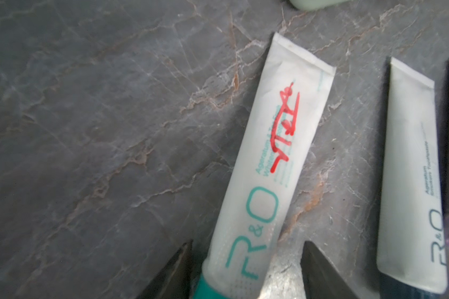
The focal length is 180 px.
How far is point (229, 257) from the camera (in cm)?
7.5
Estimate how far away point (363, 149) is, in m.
0.126
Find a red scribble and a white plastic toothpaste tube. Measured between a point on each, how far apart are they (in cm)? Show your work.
Red scribble: pixel (290, 125), depth ≈ 9.8 cm
White plastic toothpaste tube: pixel (297, 77), depth ≈ 10.9 cm
Difference in the image plane ≈ 3.0 cm
Depth difference = 10.9 - 9.8 = 1.1 cm
Distance = √(difference in the image plane² + depth difference²) = √(3.0² + 1.1²) = 3.2 cm
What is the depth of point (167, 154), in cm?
9.5
